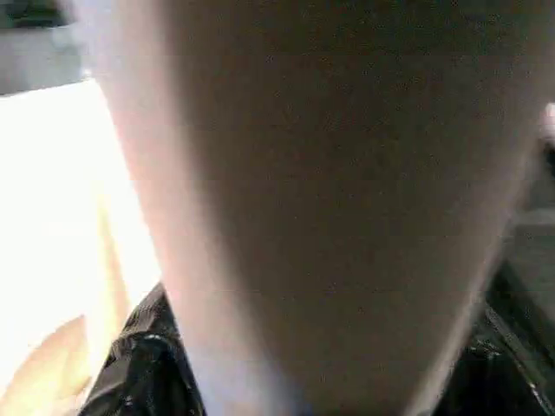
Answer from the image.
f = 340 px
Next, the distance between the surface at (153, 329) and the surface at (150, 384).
Around 0.4 inches.
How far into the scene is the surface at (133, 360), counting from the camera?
Around 2.4 inches.
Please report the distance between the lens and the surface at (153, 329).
Around 2.6 inches.
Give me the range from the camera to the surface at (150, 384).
Around 2.4 inches.
